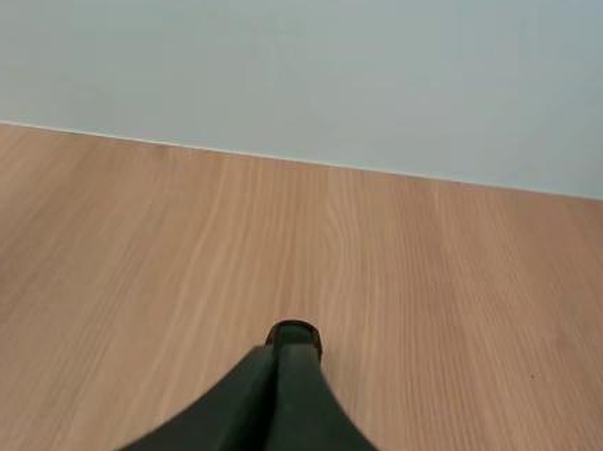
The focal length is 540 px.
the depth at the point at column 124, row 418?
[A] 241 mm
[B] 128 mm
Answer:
[A]
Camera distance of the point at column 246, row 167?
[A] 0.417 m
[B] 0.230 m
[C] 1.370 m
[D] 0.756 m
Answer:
[A]
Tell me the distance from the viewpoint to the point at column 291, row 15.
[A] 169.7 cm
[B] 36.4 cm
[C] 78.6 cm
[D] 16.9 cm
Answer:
[B]
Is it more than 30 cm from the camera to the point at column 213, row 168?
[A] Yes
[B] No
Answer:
[A]
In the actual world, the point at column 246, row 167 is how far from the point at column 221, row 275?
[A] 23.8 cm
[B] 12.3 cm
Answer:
[B]
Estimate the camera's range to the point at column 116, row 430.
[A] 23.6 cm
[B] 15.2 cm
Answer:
[A]
